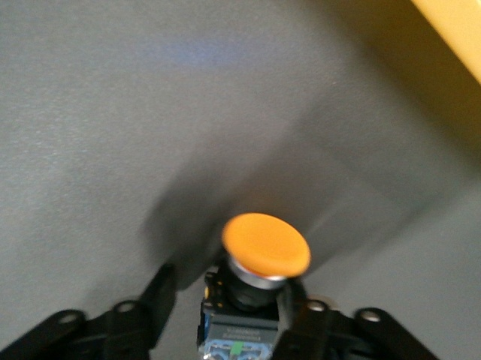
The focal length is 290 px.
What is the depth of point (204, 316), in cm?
12.4
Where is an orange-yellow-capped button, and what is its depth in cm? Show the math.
Pixel: (266, 245)
Edges: (226, 225), (307, 266)
Apparent span = sqrt((307 - 226)^2 + (266 - 225)^2) = 91 px
Real span ≈ 3.9 cm
Distance = focal length * real span / apparent span = 290 * 3.9 / 91 = 12.4 cm
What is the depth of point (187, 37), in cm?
11.3
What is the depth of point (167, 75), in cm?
11.7
